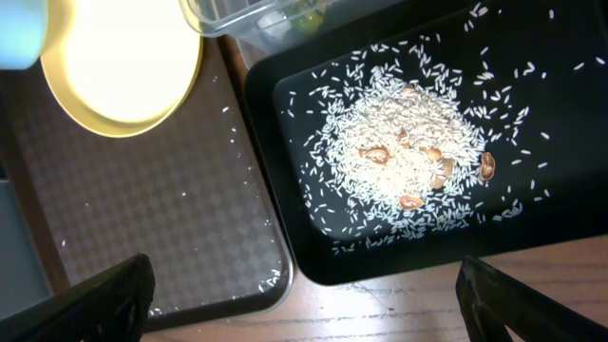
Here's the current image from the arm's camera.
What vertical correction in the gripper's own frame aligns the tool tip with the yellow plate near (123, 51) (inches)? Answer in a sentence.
For the arm to point straight at the yellow plate near (123, 51), its up/down shift in the gripper's own frame is 2.0 in up.
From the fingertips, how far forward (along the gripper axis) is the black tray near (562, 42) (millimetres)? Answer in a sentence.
Only counting the approach direction, the black tray near (562, 42) is forward of the fingertip plane by 166 mm.
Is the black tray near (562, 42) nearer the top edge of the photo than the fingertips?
Yes.
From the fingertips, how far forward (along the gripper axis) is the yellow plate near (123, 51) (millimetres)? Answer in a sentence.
Only counting the approach direction, the yellow plate near (123, 51) is forward of the fingertip plane by 257 mm.
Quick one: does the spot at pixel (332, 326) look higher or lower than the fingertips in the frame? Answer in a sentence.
In the frame, the spot at pixel (332, 326) appears lower than the fingertips.
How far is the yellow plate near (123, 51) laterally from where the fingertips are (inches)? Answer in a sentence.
The horizontal offset in the image from the tool tip to the yellow plate near (123, 51) is 7.1 in to the left.
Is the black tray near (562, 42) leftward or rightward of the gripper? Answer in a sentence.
Relative to my fingers, the black tray near (562, 42) is on my right.
